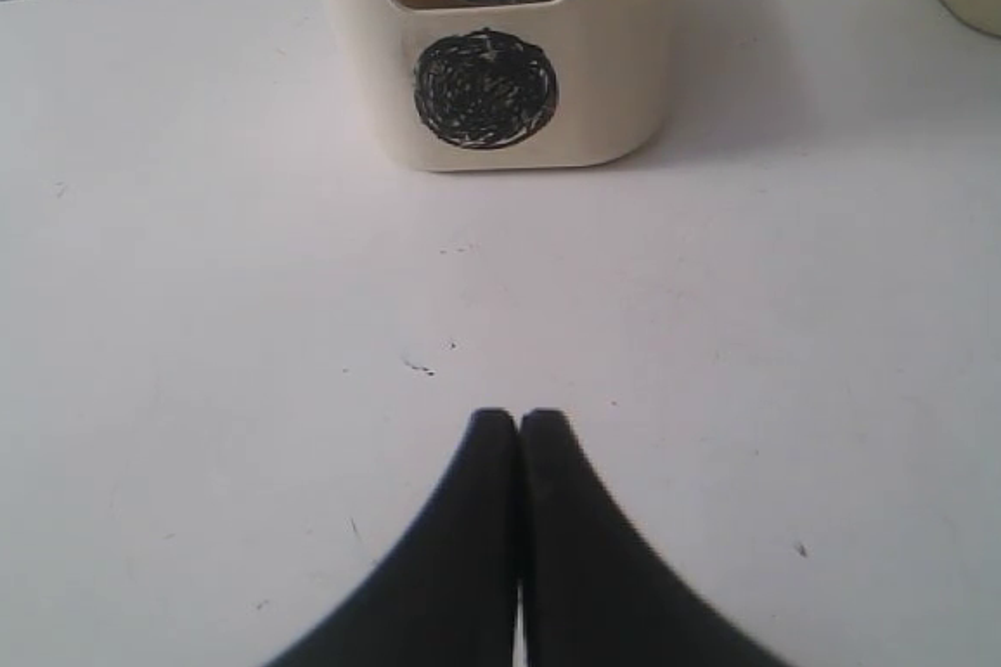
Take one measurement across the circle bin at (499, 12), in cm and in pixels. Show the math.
Actual size ≈ 15.4 cm
Edge pixels: (331, 19), (671, 19)
Size in pixels = 671 - 331 = 340 px
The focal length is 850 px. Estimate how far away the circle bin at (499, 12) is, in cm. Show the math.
Distance from the camera = focal length · actual size / size in pixels = 850 · 15.4 / 340 = 38.5 cm
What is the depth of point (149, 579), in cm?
27.3
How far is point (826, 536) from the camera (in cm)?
25.8
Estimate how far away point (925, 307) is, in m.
0.329
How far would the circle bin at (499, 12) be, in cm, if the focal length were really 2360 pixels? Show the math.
Distance from the camera = focal length · actual size / size in pixels = 2360 · 15.4 / 340 = 106.9 cm
